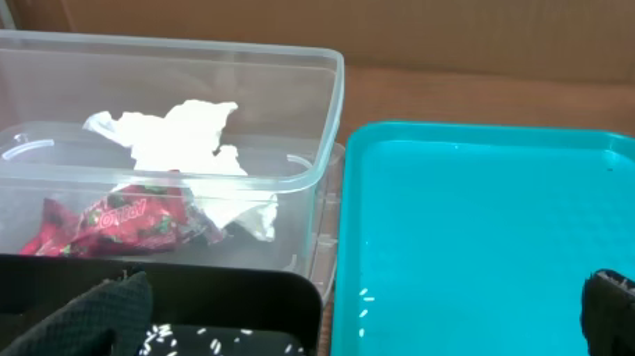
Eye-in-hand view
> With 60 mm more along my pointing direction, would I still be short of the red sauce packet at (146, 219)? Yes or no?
Yes.
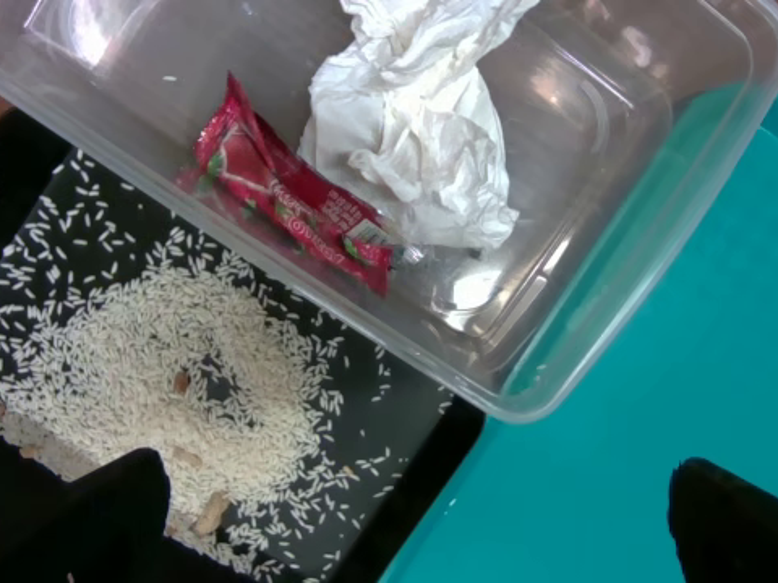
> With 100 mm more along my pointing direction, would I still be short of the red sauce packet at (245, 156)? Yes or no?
Yes.
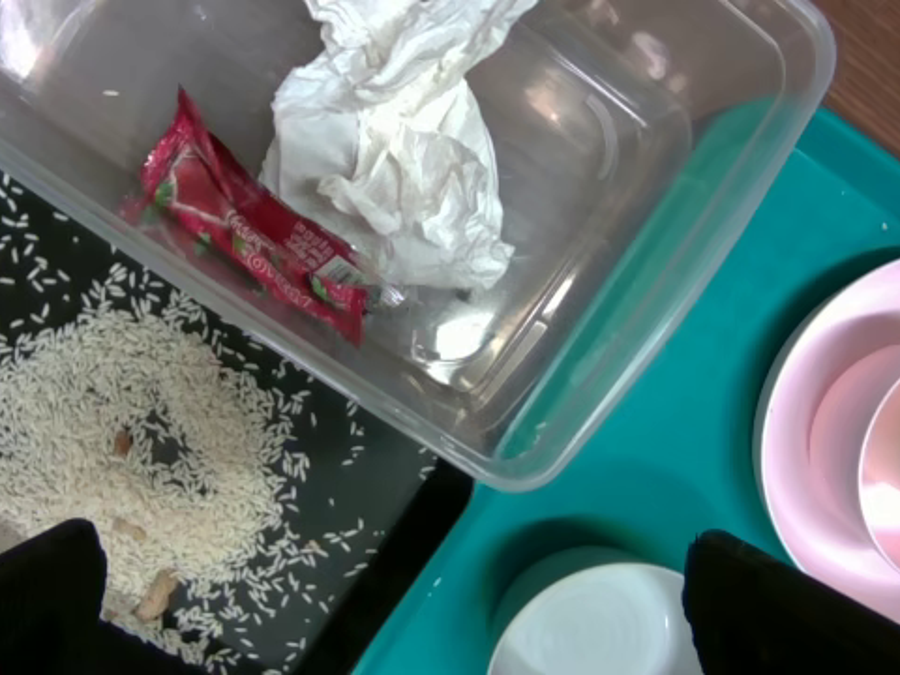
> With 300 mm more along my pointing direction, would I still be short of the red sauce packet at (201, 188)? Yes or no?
No.
